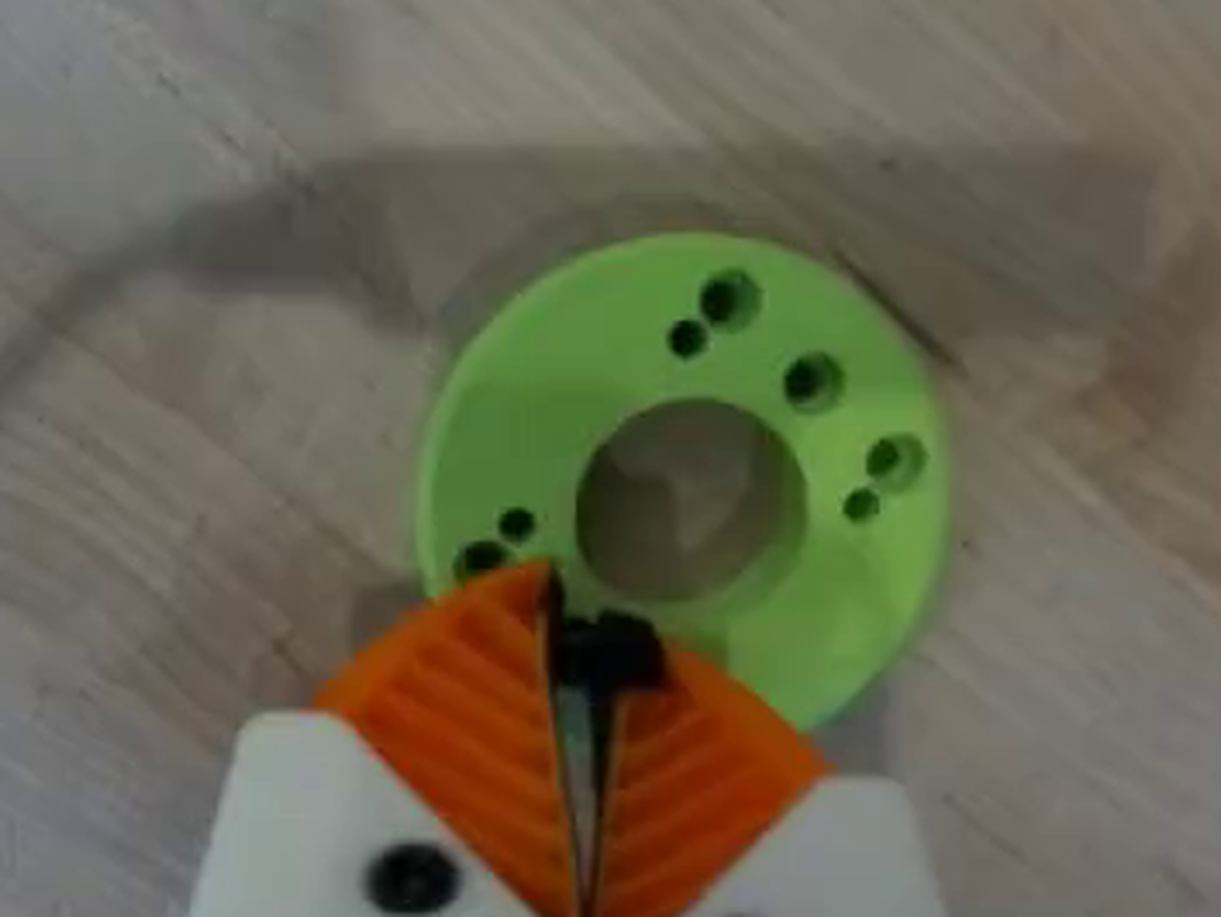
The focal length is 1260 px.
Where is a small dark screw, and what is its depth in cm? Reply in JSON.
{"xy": [415, 877], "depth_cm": 14.8}
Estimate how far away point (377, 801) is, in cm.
16.0
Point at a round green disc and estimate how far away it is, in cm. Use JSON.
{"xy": [681, 318], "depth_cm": 19.8}
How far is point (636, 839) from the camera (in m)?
0.164
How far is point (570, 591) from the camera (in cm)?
20.4
